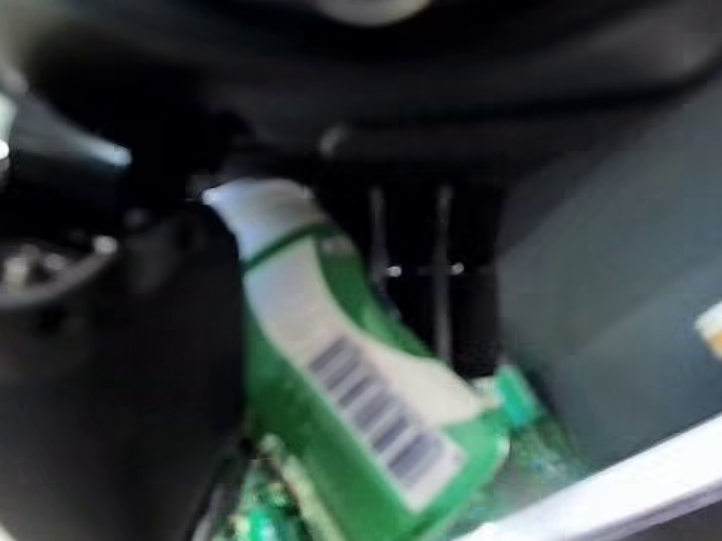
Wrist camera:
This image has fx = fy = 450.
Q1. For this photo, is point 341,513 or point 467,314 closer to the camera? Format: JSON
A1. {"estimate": "point 341,513"}

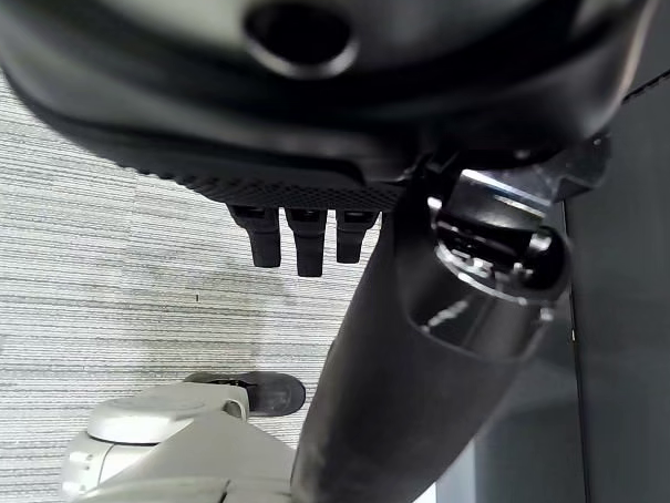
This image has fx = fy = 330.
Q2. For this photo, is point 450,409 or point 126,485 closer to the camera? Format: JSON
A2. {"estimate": "point 450,409"}

